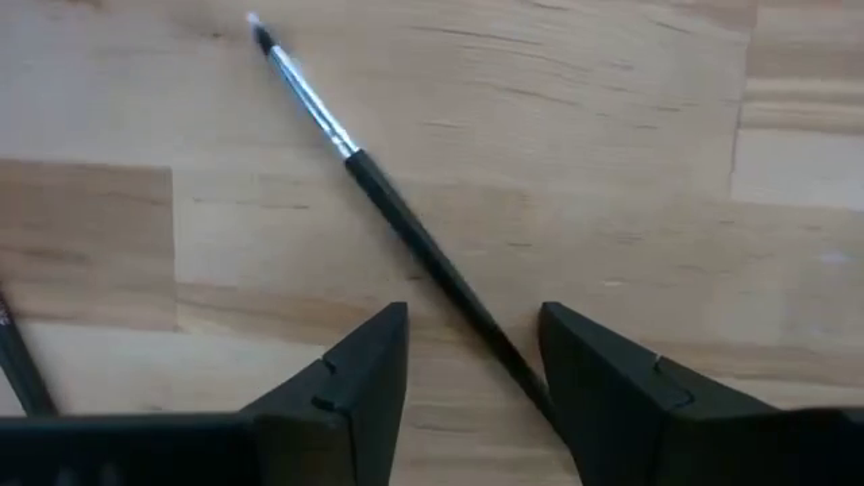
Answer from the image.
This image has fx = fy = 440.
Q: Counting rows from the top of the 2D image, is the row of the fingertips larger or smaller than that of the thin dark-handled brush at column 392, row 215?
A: larger
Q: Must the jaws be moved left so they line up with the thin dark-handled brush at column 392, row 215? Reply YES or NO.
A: YES
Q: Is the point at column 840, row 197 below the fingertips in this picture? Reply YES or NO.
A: NO
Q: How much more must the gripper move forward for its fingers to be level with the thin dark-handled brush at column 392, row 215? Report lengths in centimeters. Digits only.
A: 0.7
